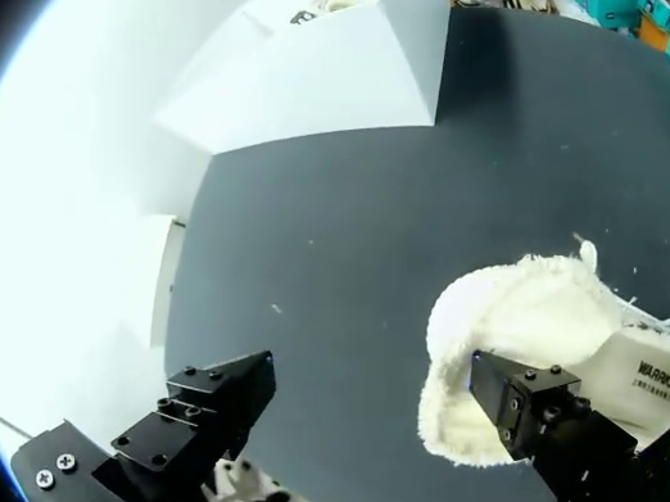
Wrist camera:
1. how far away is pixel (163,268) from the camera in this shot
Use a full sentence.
Looking through the camera, pixel (163,268) is about 32.1 in away.
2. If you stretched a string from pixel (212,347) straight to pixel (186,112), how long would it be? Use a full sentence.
A string stretched from pixel (212,347) to pixel (186,112) would measure 12.3 in.
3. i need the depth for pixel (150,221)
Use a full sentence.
The depth of pixel (150,221) is 37.1 in.
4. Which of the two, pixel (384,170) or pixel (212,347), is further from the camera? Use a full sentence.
Of pixel (384,170) and pixel (212,347), the camera is farther from pixel (212,347).
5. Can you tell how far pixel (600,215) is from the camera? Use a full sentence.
The distance between the lens and pixel (600,215) is 5.3 in.
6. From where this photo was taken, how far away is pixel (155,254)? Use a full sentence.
The distance between the camera and pixel (155,254) comes out to 32.7 in.
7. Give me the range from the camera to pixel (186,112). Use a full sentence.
Pixel (186,112) appears at a camera distance of 11.4 in.
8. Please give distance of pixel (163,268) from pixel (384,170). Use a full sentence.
The distance separating pixel (163,268) and pixel (384,170) is roughly 34.4 in.
